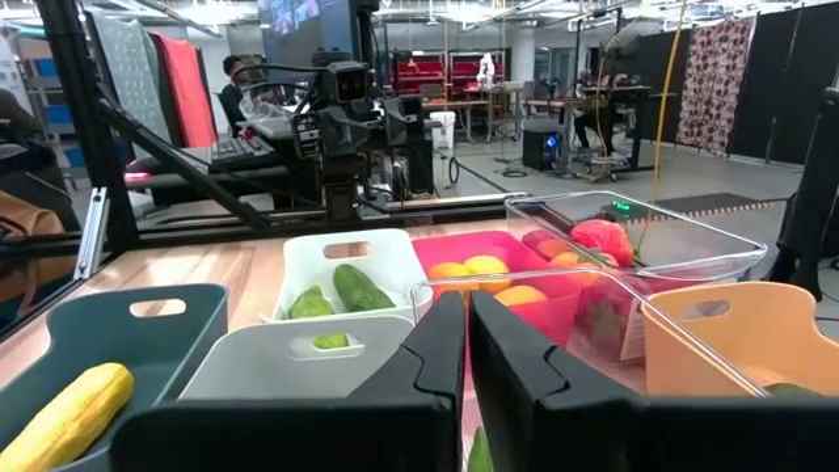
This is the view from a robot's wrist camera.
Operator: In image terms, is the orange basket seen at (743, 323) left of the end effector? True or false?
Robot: False
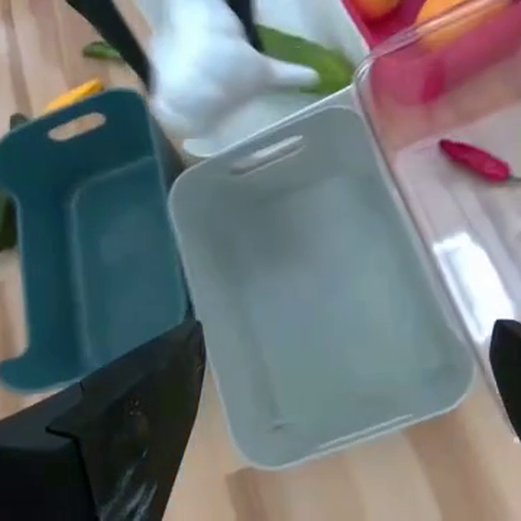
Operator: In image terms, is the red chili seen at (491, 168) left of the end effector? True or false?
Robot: False
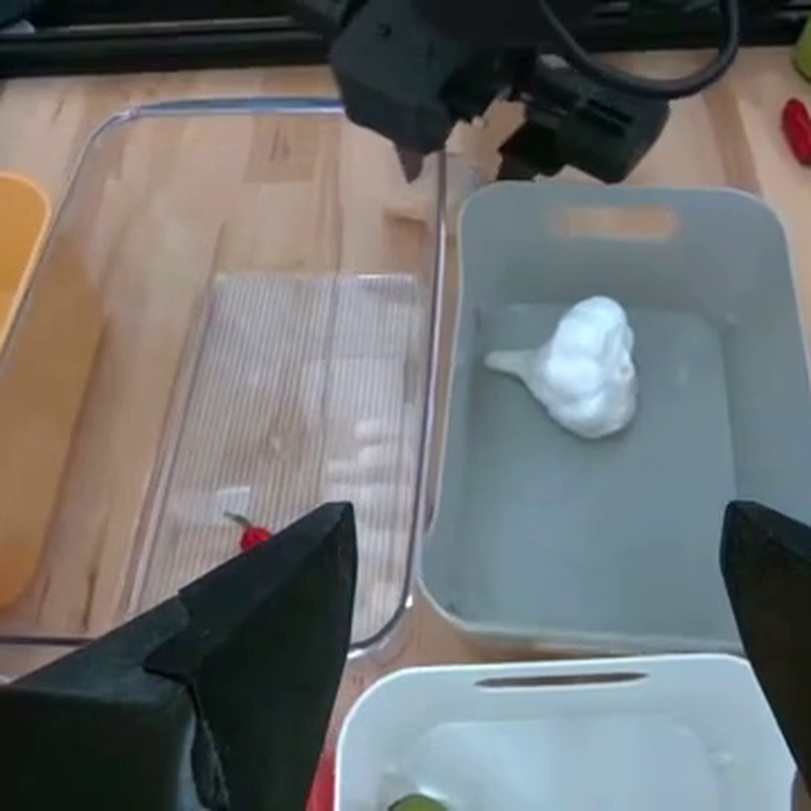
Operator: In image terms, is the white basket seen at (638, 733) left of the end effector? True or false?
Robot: False
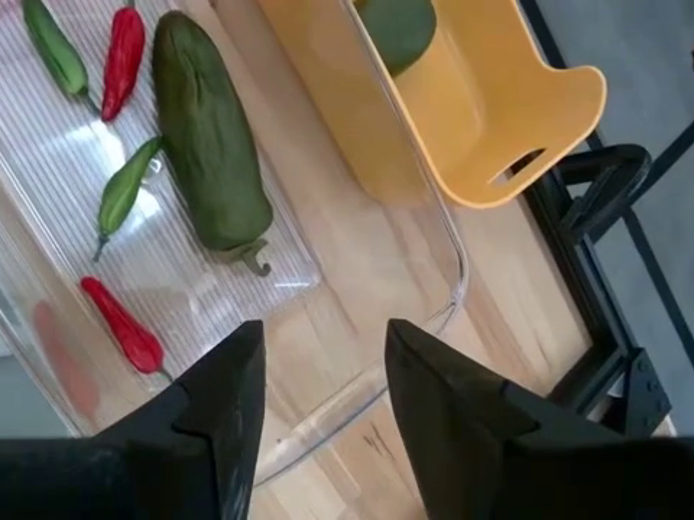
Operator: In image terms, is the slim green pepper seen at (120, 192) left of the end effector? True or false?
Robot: True
